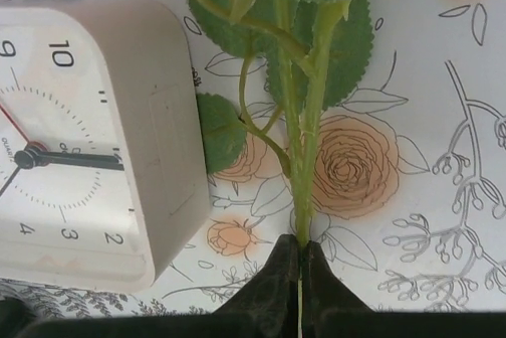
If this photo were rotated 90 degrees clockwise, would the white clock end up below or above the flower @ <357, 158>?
Above.
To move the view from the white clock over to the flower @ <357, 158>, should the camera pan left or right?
Right.
